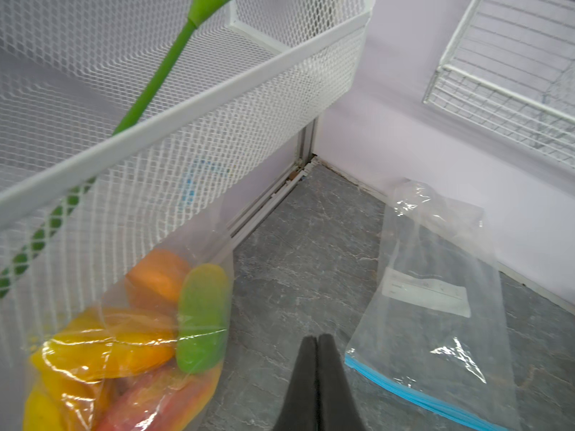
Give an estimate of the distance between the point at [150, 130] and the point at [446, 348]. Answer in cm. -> 45.2
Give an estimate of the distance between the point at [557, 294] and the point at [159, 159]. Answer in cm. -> 67.3
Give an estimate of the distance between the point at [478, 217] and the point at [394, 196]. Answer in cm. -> 15.8
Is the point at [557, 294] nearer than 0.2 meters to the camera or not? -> no
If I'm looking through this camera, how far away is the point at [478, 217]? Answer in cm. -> 42.9
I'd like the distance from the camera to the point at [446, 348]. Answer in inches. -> 13.9
